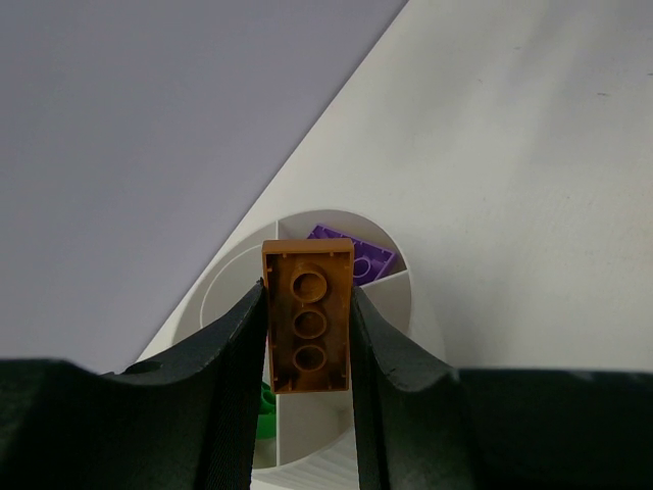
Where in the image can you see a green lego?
(265, 404)

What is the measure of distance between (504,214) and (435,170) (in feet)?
0.271

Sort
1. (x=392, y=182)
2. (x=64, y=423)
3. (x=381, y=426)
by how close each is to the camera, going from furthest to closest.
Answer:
1. (x=392, y=182)
2. (x=381, y=426)
3. (x=64, y=423)

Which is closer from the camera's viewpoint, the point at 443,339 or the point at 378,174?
the point at 443,339

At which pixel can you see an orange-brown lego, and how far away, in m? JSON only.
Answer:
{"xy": [308, 316], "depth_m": 0.147}

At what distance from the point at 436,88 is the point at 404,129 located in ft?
0.215

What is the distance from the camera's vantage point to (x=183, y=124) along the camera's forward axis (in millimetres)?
381

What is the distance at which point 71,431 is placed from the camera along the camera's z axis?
0.040 m

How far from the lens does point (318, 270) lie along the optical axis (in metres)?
0.139

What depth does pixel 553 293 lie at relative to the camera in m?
0.248

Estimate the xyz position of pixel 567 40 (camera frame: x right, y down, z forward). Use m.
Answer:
(0.236, -0.201, 0.383)

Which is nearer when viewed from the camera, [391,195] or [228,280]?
[228,280]

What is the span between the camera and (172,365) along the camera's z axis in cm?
7.9

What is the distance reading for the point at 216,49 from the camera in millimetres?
392

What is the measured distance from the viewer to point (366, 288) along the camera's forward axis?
0.645ft

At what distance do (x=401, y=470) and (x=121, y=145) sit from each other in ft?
1.186

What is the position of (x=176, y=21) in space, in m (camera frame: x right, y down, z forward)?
(-0.135, -0.204, 0.358)

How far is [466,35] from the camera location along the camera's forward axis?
46.9 centimetres

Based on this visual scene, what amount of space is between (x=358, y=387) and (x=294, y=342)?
0.053 m
